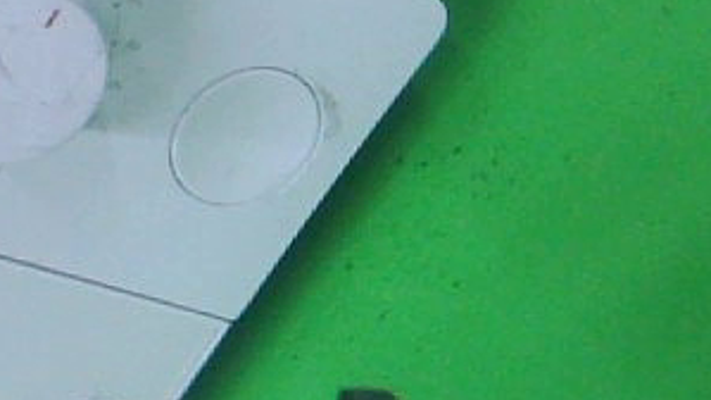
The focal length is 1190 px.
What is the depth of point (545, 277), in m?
0.232
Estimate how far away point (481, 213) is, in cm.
25.1
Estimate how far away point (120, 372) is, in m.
0.277
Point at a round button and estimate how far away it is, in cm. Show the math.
Location: (246, 134)
Endpoints: (174, 171), (316, 100)
Apparent span = √((316 - 174)² + (171 - 100)²) = 159 px
True span ≈ 3.4 cm
Distance = focal length × true span / apparent span = 1190 × 3.4 / 159 = 25.4 cm
